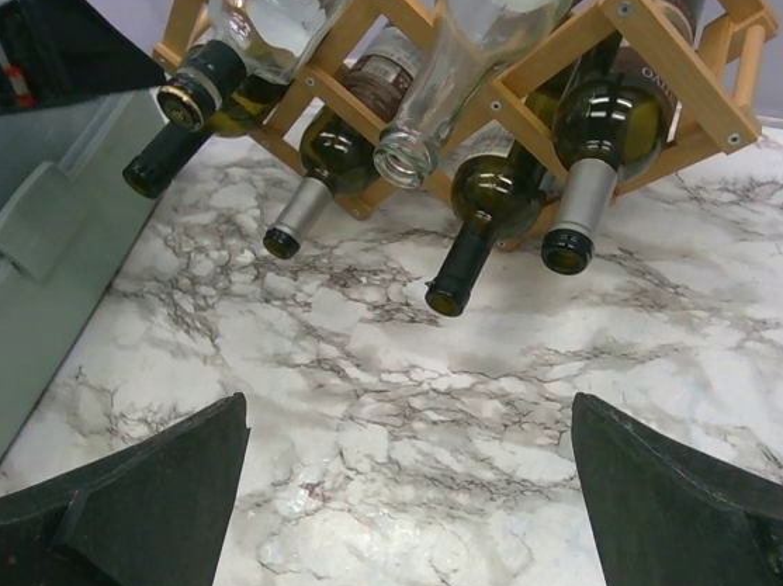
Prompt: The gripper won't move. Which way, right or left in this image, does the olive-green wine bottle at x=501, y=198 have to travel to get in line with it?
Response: left

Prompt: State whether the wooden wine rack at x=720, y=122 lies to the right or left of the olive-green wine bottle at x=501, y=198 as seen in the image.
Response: right

